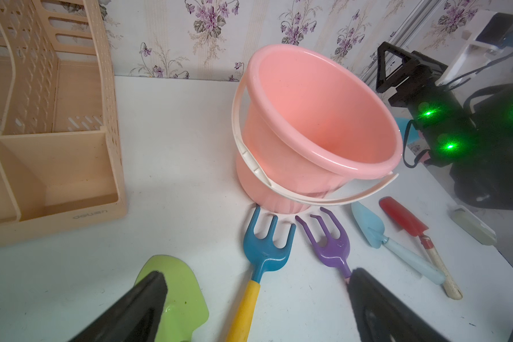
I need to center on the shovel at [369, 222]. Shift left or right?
right
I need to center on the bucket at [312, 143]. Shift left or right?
right
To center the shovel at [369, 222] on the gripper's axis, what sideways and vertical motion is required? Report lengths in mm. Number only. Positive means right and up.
(226, -179)
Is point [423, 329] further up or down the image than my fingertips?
down
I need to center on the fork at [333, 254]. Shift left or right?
right
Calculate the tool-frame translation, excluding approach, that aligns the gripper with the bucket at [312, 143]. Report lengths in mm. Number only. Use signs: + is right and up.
(50, 27)
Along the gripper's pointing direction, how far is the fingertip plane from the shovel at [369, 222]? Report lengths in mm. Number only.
241
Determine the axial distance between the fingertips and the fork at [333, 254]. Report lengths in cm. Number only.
16.1
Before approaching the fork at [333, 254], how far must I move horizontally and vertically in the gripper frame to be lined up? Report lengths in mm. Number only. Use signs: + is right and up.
(123, -171)
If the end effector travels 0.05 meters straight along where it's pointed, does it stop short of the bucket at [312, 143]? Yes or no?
yes
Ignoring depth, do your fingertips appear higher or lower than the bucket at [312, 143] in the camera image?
lower
